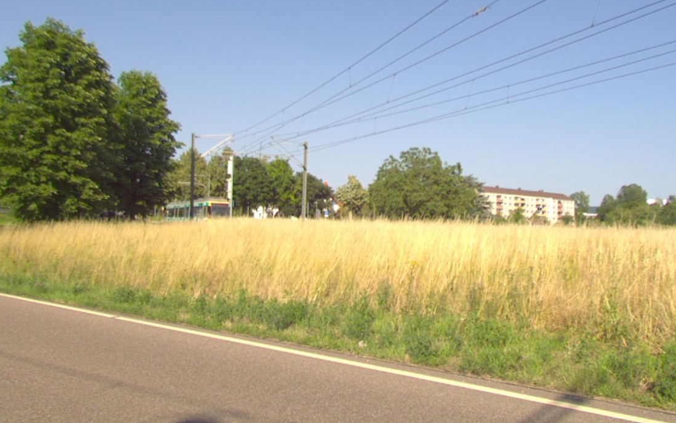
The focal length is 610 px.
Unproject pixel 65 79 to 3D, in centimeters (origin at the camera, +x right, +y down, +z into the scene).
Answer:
(-1482, -698, 3290)

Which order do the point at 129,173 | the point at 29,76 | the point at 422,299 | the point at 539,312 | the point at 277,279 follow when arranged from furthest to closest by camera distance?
the point at 129,173 > the point at 29,76 > the point at 277,279 > the point at 422,299 > the point at 539,312

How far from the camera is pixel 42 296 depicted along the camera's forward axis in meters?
11.6

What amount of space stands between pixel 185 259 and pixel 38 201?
19.2 m

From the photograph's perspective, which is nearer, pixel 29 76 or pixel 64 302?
pixel 64 302

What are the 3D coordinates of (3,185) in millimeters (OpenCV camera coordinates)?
(-15878, -1173, 28613)

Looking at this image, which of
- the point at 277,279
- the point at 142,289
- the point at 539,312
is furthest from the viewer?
the point at 142,289

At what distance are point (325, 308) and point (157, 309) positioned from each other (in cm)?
273

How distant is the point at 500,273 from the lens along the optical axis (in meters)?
8.20

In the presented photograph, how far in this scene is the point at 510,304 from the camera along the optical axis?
7.54 meters

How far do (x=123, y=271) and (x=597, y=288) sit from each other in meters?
9.63

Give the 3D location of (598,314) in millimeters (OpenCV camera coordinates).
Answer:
(2811, 1085, 6714)

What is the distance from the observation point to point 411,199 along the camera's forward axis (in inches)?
3119

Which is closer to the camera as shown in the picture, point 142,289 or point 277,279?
point 277,279

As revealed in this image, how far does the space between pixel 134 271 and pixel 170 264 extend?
1.18 meters

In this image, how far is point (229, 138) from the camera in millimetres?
44802

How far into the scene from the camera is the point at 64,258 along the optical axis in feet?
51.5

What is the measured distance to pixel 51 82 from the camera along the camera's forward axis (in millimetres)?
29060

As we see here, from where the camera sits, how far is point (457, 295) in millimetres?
8285

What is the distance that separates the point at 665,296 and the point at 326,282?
14.9 ft

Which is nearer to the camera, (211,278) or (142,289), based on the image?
(211,278)

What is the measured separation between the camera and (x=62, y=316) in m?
9.43

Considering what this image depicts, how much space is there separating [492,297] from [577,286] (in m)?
1.14
